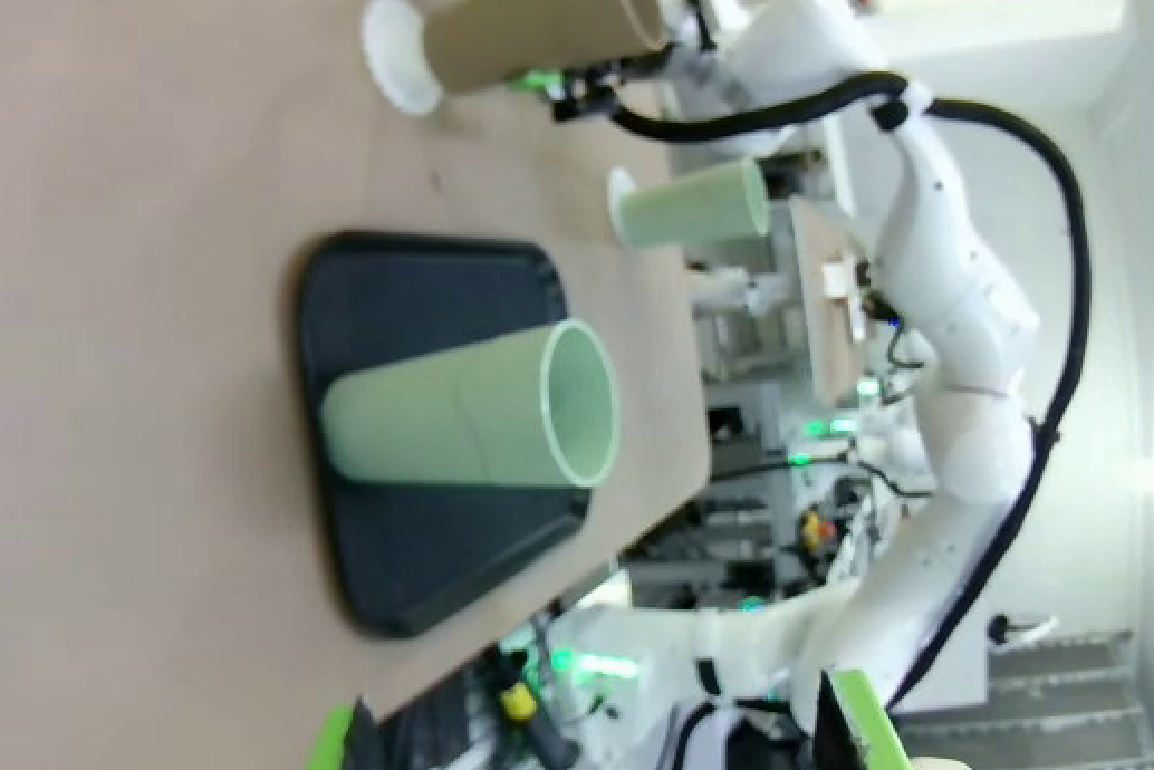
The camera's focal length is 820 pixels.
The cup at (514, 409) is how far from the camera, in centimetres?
about 39.0 cm
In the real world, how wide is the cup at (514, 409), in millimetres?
about 73 mm
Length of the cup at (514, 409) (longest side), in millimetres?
about 172 mm
